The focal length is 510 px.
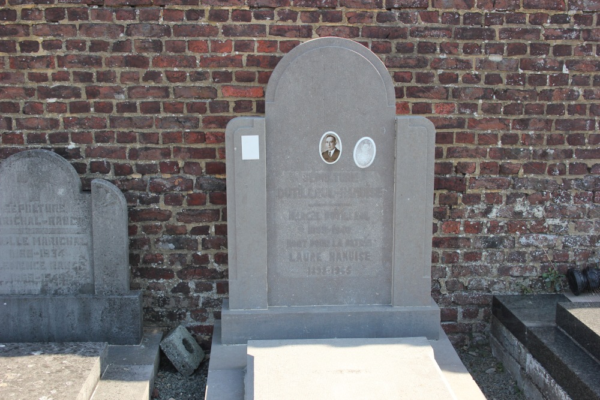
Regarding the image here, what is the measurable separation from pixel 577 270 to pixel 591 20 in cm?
173

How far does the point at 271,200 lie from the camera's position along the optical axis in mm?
3006

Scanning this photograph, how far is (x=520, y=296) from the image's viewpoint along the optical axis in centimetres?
366

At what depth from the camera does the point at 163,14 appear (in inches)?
130

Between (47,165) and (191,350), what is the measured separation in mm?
1482

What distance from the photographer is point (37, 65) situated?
10.9 ft

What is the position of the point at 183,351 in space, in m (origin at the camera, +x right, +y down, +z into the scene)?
(-0.74, 0.96, 3.28)

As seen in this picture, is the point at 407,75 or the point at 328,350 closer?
the point at 328,350

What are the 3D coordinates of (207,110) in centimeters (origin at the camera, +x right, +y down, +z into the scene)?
(-62, -60, 343)

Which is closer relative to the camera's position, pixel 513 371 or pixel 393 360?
pixel 393 360

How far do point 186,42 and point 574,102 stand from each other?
2.69 m

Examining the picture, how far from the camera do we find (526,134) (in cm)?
360

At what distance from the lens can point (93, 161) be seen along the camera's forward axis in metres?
3.44

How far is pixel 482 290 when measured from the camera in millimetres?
3734

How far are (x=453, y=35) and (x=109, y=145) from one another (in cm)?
243

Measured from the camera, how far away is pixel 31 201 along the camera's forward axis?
3170mm

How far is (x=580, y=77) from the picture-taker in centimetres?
355

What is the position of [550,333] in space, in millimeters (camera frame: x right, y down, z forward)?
(1506, 801, 3088)

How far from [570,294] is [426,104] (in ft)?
5.55

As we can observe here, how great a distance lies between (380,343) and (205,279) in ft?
4.48
